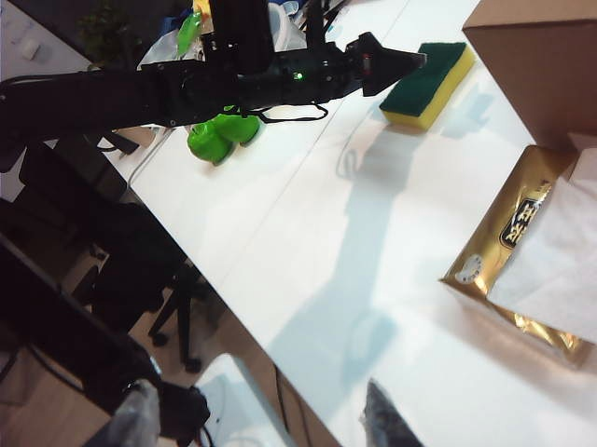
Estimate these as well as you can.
**Question:** My camera shows the cardboard box at (535, 44); should I move up or down in this frame to point straight at it?
**Answer:** up

**Question:** Would lining up on the cardboard box at (535, 44) mean heading right?
**Answer:** yes

**Question:** How far does the hand need to go straight ahead to be even with the cardboard box at (535, 44)? Report lengths in mm.
**Answer:** about 207 mm

